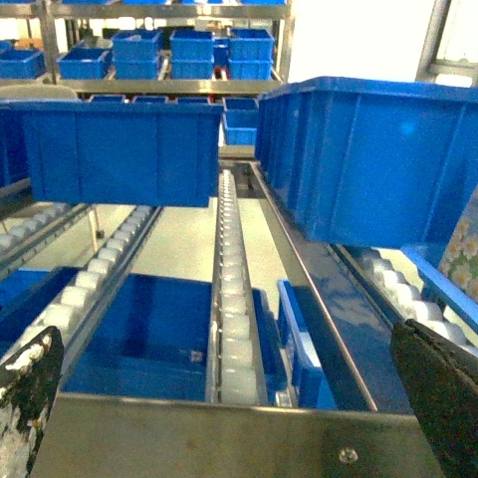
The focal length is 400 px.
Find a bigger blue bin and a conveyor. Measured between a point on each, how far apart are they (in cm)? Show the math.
Bigger blue bin: at (376, 160), depth ≈ 40.6 cm
Conveyor: at (229, 290), depth ≈ 42.4 cm
Offset across the image ≈ 20.0 cm
Depth offset = 42.4 − 40.6 = 1.8 cm
Distance = √(offset across the image² + depth offset²) = √(20.0² + 1.8²) = 20.1 cm
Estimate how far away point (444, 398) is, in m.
0.083
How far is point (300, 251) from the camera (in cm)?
43.8
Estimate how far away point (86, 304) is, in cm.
39.5
